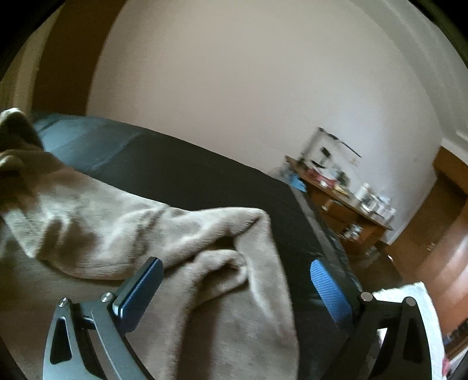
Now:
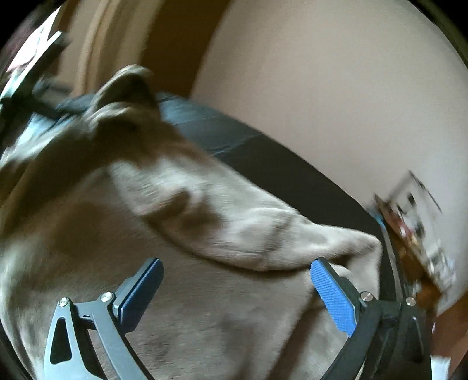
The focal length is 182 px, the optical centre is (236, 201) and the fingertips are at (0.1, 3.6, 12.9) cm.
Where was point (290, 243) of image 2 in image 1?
[159, 242]
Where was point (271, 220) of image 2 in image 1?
[134, 225]
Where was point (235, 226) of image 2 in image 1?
[106, 240]
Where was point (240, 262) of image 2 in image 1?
[115, 276]
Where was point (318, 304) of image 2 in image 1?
[213, 294]
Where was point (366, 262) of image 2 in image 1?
[252, 238]
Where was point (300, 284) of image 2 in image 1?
[180, 280]
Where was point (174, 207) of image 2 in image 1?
[48, 242]
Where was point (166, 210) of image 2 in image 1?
[44, 247]
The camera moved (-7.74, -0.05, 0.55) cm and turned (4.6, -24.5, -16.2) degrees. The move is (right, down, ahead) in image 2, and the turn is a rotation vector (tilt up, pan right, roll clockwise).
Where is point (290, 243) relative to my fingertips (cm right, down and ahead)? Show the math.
Same point in image 1: (159, 242)
Lens distortion: too large to triangulate
Depth ≈ 20.4 cm
Right of the camera ≈ 6.3 cm
Down from the camera ≈ 4.9 cm
From the fingertips = (right, down, depth) - fingertips = (6.3, 4.9, 20.4) - (0.1, 3.6, 12.9) = (6.2, 1.3, 7.5) cm
Between the fingers? no
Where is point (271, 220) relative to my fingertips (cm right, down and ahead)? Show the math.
Same point in image 1: (134, 225)
Lens distortion: too large to triangulate
Depth ≈ 21.4 cm
Right of the camera = (x - centre x) × depth / focal length = (271 - 236) × 21.4 / 182 = 4.1 cm
Down from the camera = (y - centre y) × depth / focal length = (220 - 201) × 21.4 / 182 = 2.2 cm
From the fingertips = (right, down, depth) - fingertips = (4.1, 2.2, 21.4) - (0.1, 3.6, 12.9) = (4.0, -1.4, 8.5) cm
Between the fingers? no
